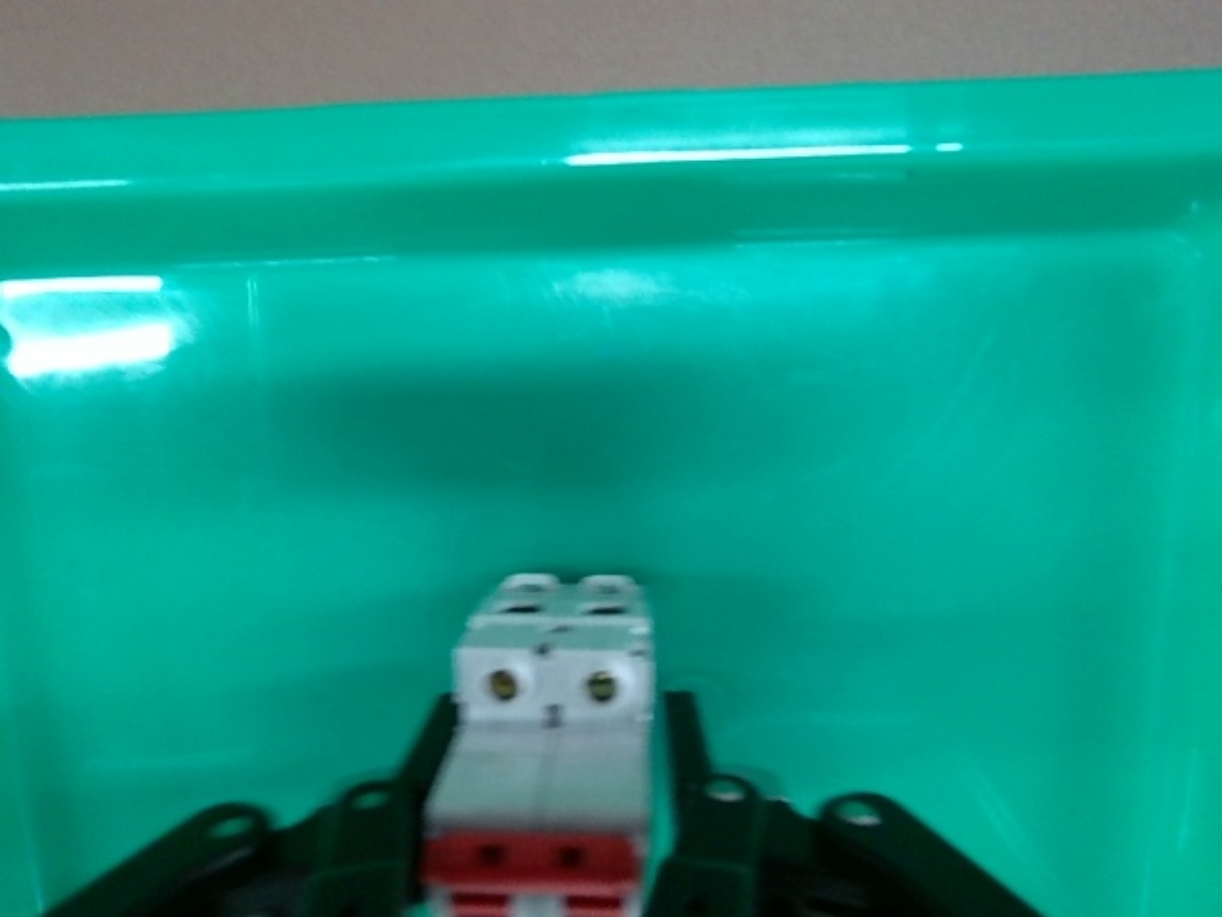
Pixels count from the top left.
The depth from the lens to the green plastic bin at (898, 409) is 16 cm.
